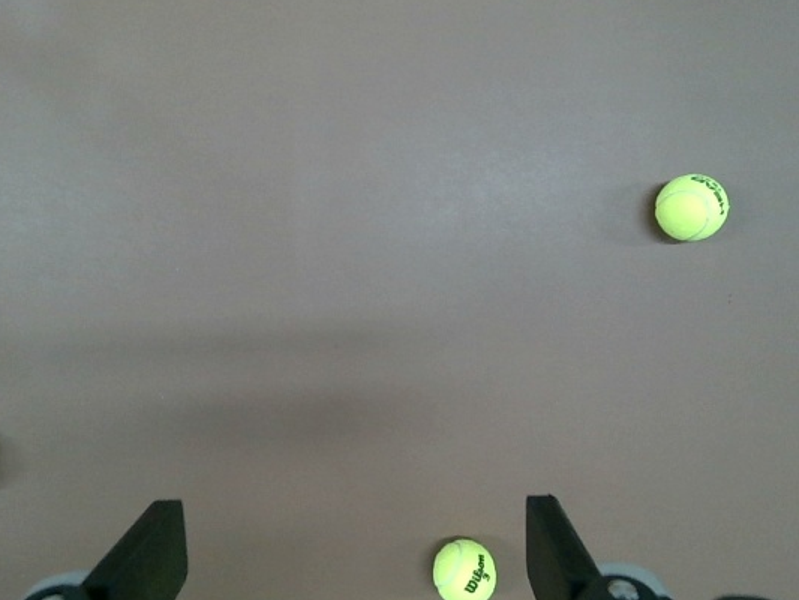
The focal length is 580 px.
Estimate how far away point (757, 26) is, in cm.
59.6
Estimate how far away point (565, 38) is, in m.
0.603
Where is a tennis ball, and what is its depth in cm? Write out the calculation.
Position in the image: (693, 206)
Endpoints: (692, 174), (692, 240)
Size in pixels = 240 - 174 = 66 px
Physical size ≈ 6.5 cm
Distance = focal length · physical size / size in pixels = 580 · 6.5 / 66 = 57.1 cm
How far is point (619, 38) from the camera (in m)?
0.602
